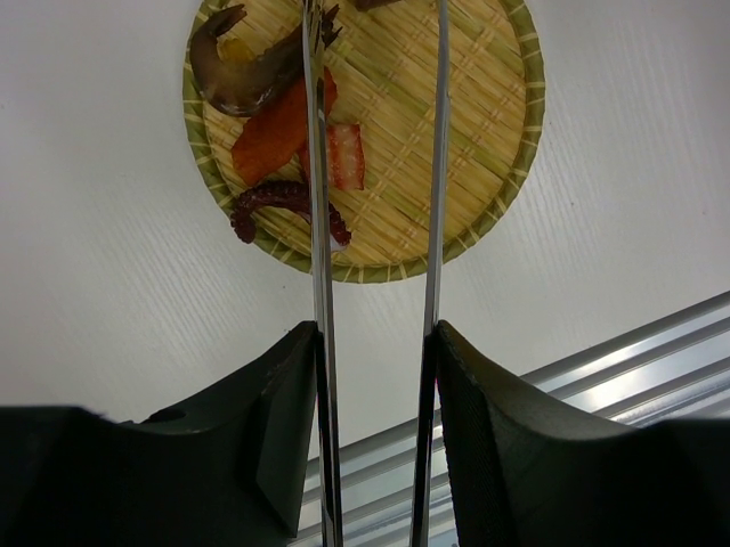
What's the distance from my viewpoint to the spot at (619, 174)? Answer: roughly 257 mm
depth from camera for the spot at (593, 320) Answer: roughly 285 mm
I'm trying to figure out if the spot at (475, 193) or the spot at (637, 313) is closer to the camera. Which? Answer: the spot at (475, 193)
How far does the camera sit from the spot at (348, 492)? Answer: roughly 316 mm
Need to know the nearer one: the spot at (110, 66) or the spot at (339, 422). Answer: the spot at (110, 66)
